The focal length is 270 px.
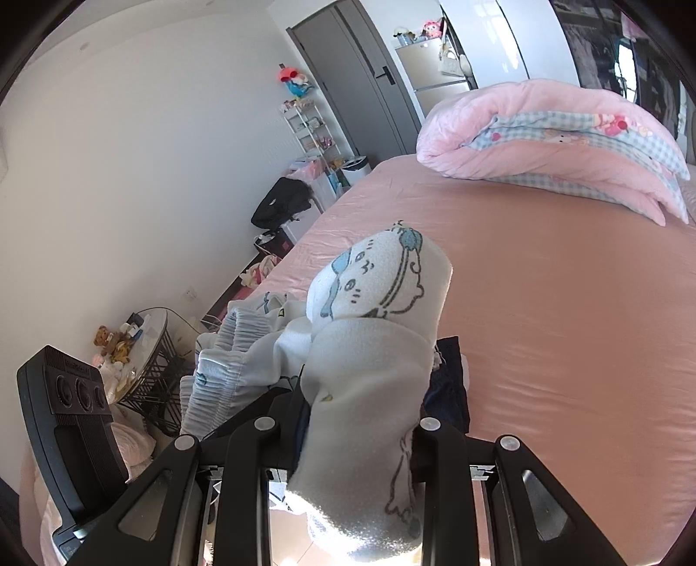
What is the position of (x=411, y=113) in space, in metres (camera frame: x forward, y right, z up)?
(2.113, 0.639, 1.875)

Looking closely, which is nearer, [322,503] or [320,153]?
[322,503]

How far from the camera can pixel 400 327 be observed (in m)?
0.09

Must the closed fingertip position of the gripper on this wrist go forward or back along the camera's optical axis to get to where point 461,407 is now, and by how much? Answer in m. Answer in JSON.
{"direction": "forward", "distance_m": 0.143}

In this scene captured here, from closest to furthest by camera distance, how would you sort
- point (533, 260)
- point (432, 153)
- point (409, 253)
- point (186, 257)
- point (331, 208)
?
point (409, 253), point (533, 260), point (432, 153), point (331, 208), point (186, 257)

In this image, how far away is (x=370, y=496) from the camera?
57mm

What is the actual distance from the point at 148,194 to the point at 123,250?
43.4cm

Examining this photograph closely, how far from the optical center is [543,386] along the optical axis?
0.999 feet

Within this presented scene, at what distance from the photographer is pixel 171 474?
0.05 metres

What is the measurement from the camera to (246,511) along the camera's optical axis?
1.71 inches

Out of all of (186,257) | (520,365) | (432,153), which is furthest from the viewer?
(186,257)

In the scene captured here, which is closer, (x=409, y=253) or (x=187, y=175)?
(x=409, y=253)

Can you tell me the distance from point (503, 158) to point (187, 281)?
1.99 meters

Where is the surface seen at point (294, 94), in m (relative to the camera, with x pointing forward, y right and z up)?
(2.123, -0.547, 2.169)

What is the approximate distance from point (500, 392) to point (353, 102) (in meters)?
3.07

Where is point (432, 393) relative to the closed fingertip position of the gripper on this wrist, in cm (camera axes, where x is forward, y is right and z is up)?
(14.9, 9.5, -6.7)

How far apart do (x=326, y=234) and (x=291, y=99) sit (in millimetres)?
2275

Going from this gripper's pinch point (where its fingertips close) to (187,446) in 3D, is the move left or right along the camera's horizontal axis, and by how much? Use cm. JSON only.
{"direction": "left", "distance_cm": 4.9}

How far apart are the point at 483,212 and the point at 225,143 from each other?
208.3 cm

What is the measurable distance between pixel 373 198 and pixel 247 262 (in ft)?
4.64

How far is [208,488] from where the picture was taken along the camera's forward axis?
0.194 ft

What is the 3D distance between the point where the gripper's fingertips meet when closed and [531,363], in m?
0.36

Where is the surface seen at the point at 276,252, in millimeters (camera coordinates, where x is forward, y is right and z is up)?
(1984, -544, 380)

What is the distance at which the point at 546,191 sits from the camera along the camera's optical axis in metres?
0.60

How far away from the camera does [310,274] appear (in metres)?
0.78

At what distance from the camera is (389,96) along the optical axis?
2.08 metres
